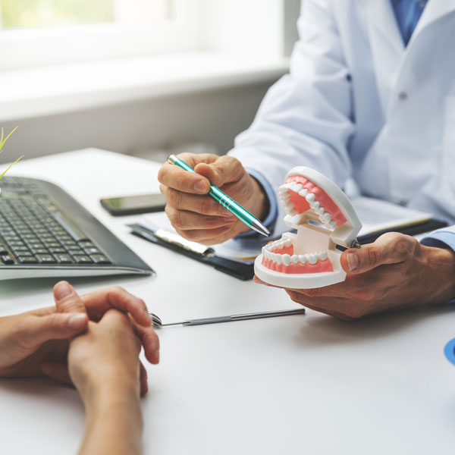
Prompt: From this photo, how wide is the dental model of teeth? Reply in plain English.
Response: Best guess: 6.6 cm.

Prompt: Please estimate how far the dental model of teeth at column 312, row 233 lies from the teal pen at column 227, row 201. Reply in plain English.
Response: They're about 12.5 cm apart.

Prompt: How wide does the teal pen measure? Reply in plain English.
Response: Something like 1.1 cm.

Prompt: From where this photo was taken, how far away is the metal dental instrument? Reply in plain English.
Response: Depth: 96.0 cm.

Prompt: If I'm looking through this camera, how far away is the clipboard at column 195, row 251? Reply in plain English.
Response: Estimated at 112.7 cm.

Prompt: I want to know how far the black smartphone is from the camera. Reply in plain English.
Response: It's 131.3 cm away.

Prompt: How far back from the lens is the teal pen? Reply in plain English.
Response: Its depth is about 100.4 cm.

